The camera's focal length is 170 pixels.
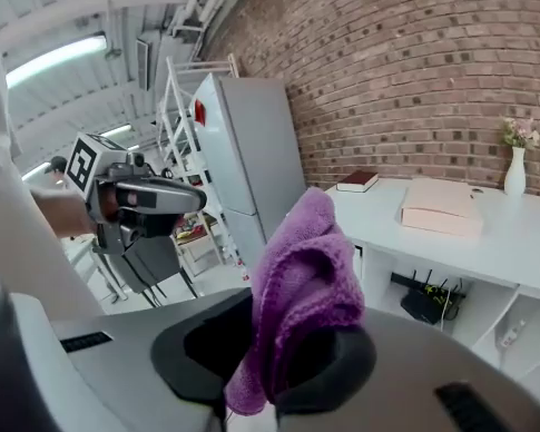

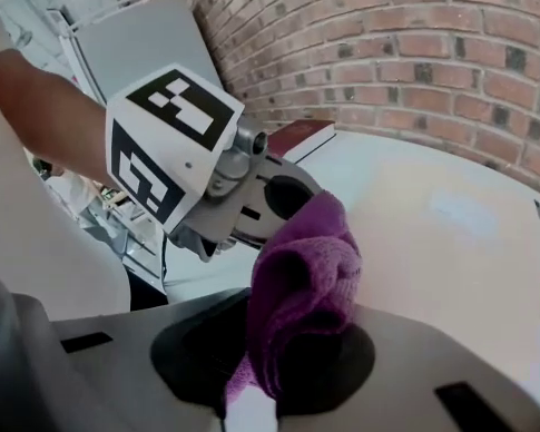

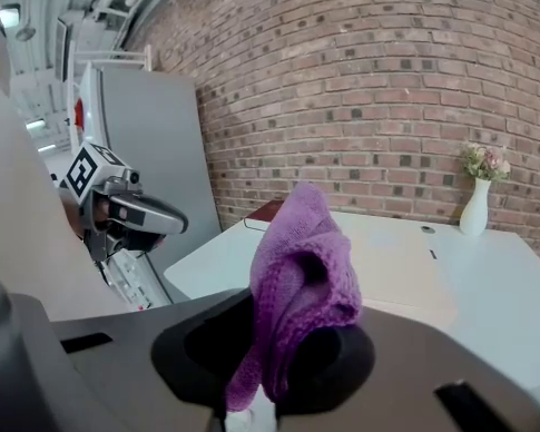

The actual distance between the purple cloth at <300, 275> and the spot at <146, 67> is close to 1685 millimetres.
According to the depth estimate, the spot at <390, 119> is 487 millimetres from the camera.
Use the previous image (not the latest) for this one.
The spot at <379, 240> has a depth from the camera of 210 millimetres.
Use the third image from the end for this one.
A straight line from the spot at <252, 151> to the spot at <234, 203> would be 397 millimetres long.
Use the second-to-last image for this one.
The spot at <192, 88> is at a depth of 84 millimetres.
